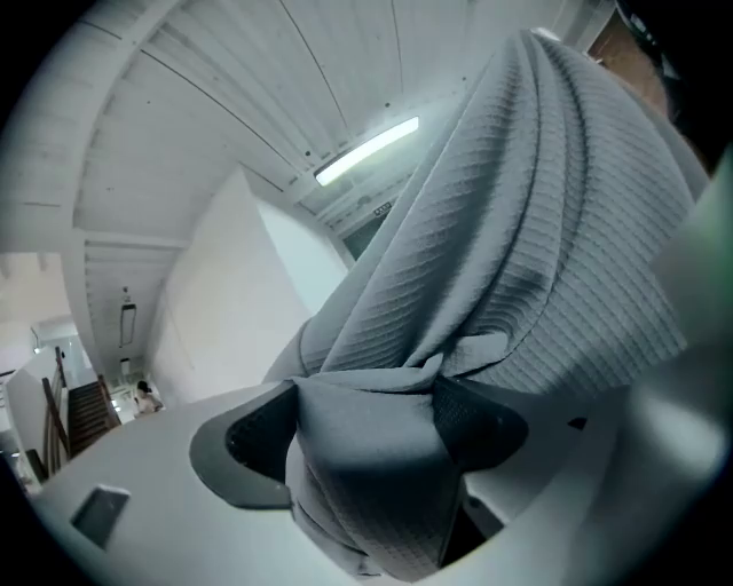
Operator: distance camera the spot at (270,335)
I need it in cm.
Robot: 117.5
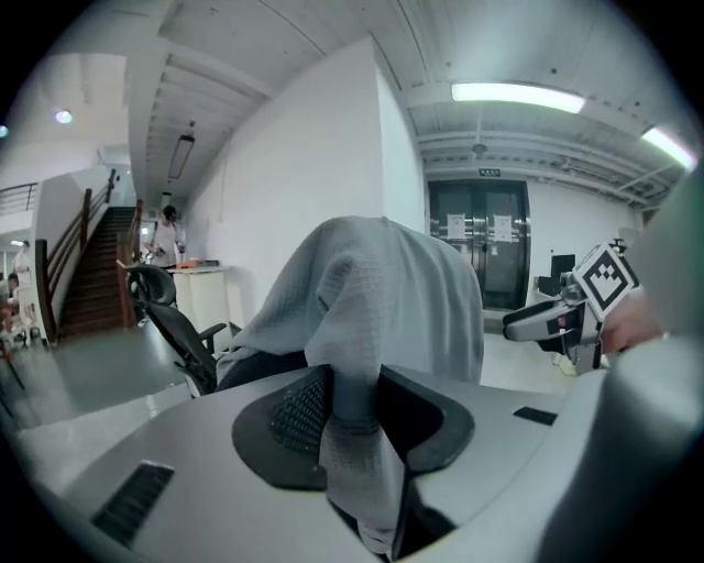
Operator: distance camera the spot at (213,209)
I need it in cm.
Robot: 179.3
